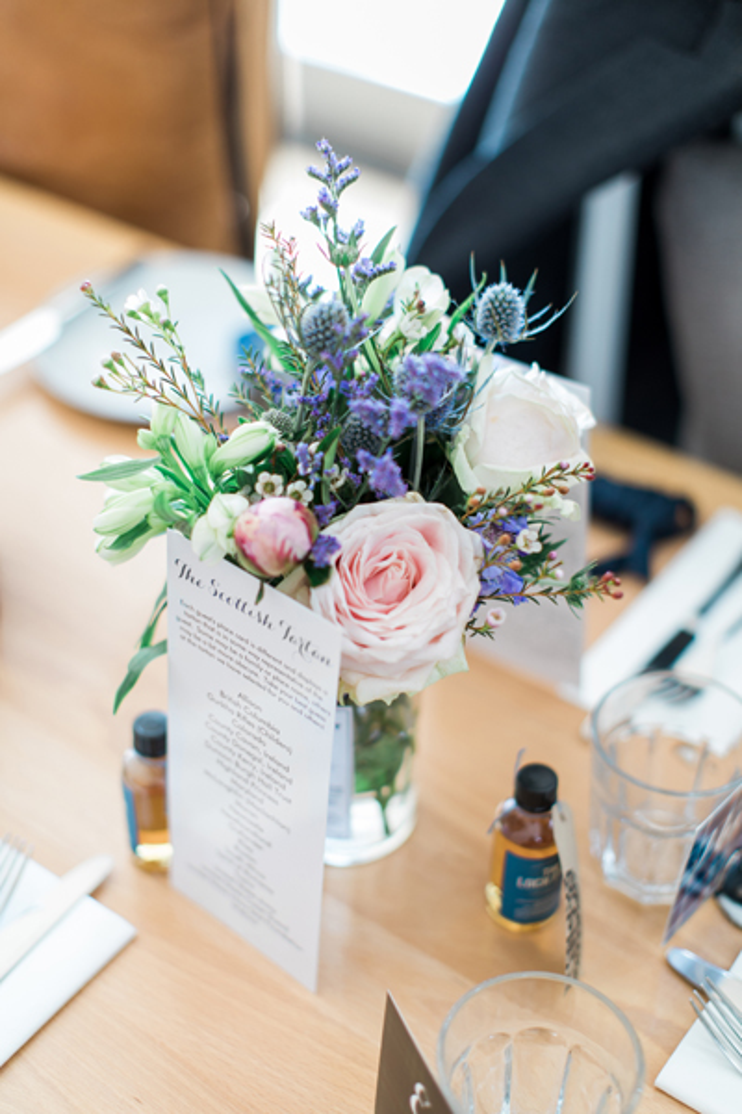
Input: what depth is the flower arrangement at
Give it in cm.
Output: 67.4 cm.
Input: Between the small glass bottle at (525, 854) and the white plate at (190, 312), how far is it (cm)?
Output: 61.4 cm.
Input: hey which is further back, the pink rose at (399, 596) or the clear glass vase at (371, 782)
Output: The clear glass vase.
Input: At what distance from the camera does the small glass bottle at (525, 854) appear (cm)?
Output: 80.3 cm.
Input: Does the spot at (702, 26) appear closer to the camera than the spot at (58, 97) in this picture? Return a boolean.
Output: True
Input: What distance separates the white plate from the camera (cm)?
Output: 125.6 cm.
